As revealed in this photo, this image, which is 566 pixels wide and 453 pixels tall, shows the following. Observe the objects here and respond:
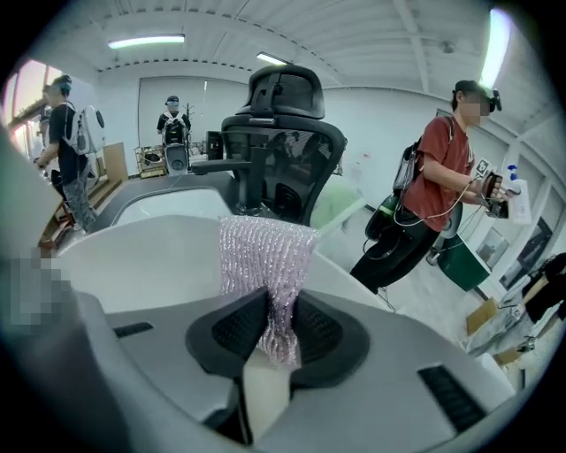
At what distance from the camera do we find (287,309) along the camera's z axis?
94 mm

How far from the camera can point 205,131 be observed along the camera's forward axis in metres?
2.858

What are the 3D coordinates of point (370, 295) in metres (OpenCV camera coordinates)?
(0.072, 0.058, 0.089)

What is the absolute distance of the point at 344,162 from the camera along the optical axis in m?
2.812

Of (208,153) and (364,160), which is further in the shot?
(208,153)

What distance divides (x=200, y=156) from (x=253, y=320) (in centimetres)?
417.3

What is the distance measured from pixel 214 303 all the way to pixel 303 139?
463 mm

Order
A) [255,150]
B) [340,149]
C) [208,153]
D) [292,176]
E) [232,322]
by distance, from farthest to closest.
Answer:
[208,153] → [292,176] → [340,149] → [255,150] → [232,322]

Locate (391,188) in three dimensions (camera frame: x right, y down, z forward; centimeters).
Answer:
(222.1, -69.9, 223.1)

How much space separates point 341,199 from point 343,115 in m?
3.247

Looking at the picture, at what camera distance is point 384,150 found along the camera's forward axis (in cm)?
212.8

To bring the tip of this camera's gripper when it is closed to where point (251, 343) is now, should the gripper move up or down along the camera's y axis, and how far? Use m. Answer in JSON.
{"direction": "down", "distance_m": 0.036}

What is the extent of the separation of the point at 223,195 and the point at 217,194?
0.086 feet

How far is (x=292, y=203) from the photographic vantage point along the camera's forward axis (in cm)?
61.4

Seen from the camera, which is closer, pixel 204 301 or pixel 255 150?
pixel 204 301

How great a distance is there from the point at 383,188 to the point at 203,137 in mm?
4536

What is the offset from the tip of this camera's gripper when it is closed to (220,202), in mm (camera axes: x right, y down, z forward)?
(-173, -115, 263)

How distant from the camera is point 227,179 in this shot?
52.5 cm

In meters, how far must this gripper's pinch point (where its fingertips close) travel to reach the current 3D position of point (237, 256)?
0.041

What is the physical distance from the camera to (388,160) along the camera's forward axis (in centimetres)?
212.3

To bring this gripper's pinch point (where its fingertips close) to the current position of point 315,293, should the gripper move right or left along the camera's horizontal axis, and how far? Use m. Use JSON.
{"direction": "right", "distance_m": 0.032}

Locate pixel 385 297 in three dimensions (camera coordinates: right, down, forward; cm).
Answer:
(94.7, 68.6, 95.4)

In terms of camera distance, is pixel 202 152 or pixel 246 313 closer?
pixel 246 313

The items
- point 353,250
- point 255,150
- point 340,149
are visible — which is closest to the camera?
point 255,150

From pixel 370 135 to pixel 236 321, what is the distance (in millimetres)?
3460

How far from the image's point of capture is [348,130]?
2540 millimetres

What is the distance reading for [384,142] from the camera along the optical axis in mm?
2070
